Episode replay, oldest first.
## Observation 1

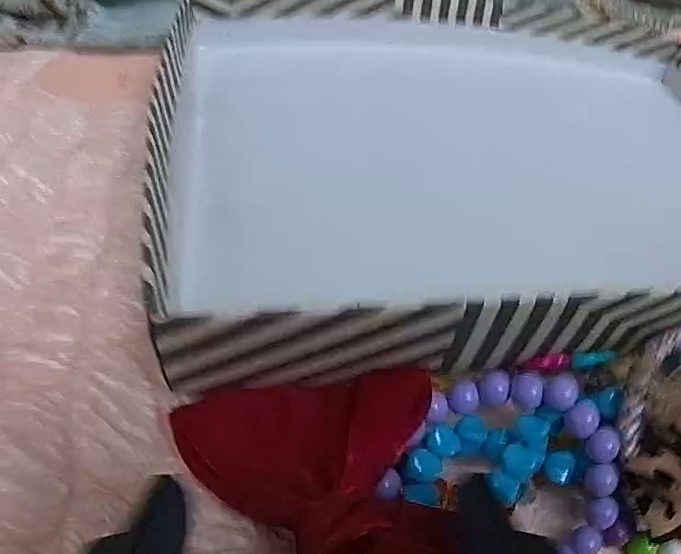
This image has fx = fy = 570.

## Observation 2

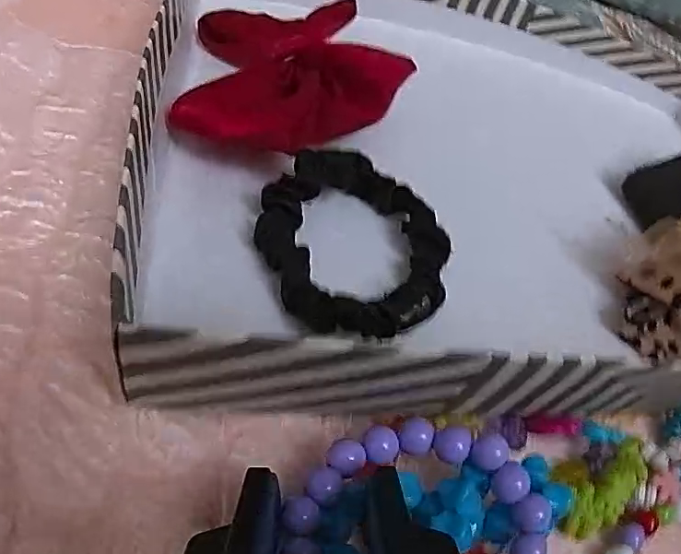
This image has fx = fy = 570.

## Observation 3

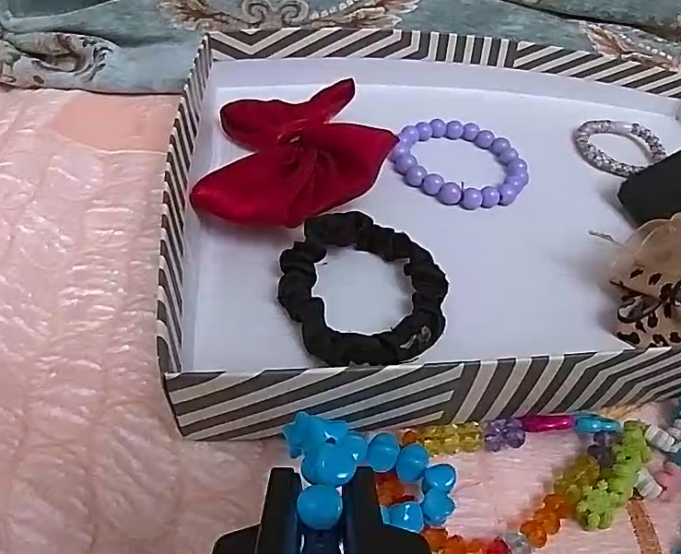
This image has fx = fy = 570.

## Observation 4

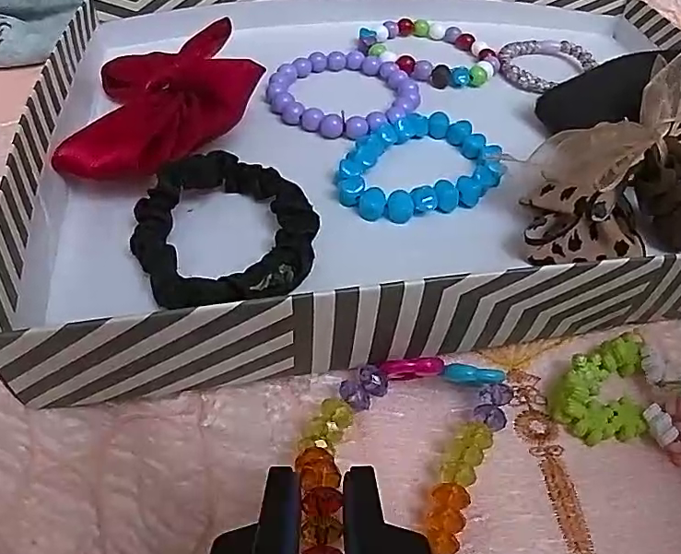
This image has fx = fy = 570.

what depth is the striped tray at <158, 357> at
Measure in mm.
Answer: 129
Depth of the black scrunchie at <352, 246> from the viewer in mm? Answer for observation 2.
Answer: 177
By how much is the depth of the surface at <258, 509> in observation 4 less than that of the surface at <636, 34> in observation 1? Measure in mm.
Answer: 197
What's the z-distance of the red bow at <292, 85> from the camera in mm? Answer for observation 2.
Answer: 188
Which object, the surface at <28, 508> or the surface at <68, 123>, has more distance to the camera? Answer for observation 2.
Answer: surface at <68, 123>
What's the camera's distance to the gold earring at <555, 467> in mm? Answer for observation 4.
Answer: 138
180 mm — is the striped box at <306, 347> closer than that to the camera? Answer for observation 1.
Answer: Yes.
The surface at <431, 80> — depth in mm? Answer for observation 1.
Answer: 290
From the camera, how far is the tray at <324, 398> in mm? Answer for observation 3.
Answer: 147
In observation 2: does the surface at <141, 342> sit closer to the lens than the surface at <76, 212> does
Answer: Yes.
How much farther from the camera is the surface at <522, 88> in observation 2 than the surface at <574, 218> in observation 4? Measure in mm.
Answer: 105
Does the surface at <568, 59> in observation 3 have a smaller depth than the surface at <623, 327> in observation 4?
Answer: No.
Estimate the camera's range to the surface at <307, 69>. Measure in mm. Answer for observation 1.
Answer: 285
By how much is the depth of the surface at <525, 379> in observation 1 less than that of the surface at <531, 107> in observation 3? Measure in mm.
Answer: 181
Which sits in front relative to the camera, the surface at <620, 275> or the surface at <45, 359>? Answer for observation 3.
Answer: surface at <45, 359>
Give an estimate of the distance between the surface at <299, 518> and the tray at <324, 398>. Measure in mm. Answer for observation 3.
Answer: 48
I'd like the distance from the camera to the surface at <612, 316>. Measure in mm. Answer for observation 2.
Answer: 194
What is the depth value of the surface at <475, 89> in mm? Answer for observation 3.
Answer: 329
